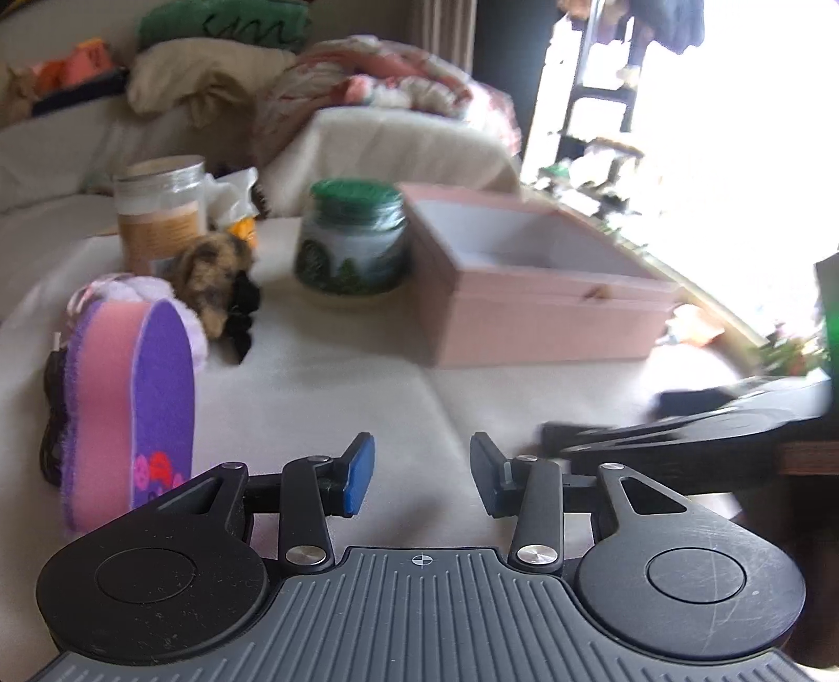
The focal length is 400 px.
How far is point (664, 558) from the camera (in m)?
0.05
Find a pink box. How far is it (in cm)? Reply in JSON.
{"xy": [514, 283], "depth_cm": 22.0}
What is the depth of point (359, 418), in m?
0.20
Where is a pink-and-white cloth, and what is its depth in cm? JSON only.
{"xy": [377, 67], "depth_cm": 53.3}
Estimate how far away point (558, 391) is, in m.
0.24
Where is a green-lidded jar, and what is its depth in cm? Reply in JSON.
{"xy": [354, 249], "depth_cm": 25.2}
